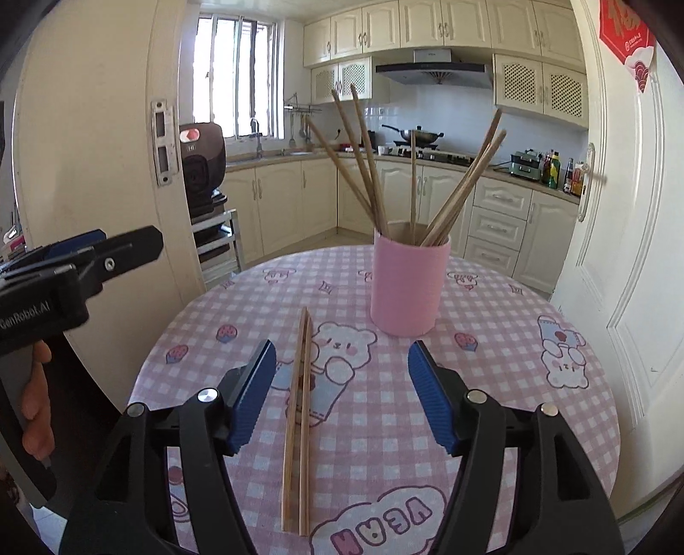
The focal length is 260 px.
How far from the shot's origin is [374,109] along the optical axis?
224.3cm

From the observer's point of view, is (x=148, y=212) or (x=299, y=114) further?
(x=299, y=114)

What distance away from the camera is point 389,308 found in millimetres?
273

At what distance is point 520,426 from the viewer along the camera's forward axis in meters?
0.060

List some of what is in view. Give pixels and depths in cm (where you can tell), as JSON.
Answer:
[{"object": "white door", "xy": [620, 256]}, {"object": "pink checked cloth", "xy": [492, 384], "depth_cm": 21.2}, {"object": "pink cylindrical holder", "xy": [406, 284], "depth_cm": 25.0}]

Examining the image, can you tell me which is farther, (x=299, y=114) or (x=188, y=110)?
(x=299, y=114)

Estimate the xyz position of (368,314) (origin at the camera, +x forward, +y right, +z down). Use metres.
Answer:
(0.316, 0.033, 0.044)

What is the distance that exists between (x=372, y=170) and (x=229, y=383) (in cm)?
20.9

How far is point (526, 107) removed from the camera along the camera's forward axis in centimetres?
121.1

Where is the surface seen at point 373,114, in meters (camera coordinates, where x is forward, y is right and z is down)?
(2.270, 0.319, -1.638)

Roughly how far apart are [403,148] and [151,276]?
2047 mm

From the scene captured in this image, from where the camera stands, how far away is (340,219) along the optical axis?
2417 millimetres

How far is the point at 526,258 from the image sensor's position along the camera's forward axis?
58.16 inches

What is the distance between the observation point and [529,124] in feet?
4.652

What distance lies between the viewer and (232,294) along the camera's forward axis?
35.2 centimetres

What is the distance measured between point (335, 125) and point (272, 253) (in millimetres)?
1666

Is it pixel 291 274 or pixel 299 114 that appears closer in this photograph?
pixel 291 274

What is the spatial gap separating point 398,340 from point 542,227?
5.468 ft
